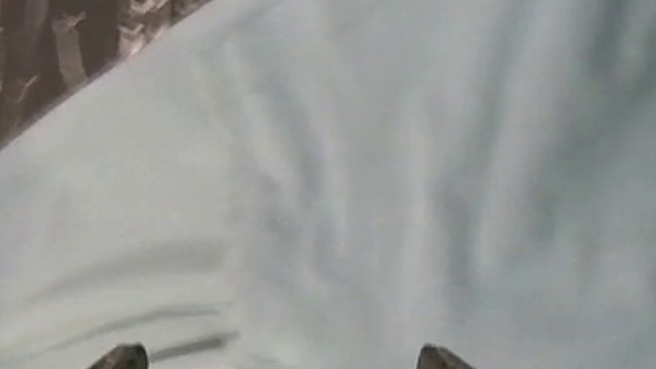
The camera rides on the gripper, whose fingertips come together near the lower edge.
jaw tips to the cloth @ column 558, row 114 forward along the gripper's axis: 10 cm.
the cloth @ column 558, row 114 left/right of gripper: Right.
